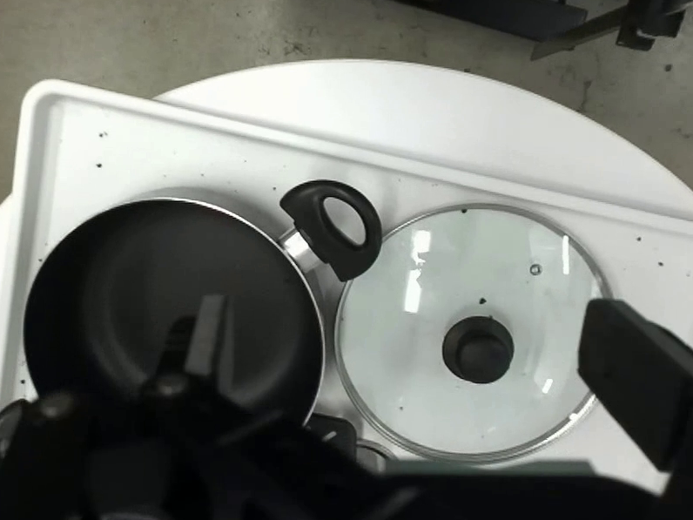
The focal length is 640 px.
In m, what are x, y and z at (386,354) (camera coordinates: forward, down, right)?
(0.617, 0.090, 0.037)

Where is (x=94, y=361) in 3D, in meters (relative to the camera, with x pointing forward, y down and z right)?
(0.596, 0.097, -0.242)

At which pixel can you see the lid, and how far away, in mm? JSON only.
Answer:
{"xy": [479, 351], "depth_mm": 568}

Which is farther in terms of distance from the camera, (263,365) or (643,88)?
(643,88)

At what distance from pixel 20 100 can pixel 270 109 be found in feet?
3.45

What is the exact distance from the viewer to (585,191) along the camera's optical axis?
1.880 ft

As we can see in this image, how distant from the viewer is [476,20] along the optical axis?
119.8cm

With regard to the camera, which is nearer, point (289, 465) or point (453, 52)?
point (289, 465)

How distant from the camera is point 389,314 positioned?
60.7cm

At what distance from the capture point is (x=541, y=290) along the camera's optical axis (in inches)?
23.43

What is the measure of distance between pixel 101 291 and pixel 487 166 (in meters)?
0.38

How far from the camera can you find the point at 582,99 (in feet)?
4.25

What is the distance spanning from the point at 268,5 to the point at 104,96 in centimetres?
81.4

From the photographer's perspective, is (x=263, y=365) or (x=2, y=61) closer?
(x=263, y=365)

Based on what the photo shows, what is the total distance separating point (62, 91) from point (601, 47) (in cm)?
106.1

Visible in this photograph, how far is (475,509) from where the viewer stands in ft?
0.30

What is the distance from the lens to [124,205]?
49.9cm

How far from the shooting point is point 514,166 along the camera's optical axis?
572 millimetres

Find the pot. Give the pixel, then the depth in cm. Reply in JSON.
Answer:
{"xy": [161, 281], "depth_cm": 61.0}
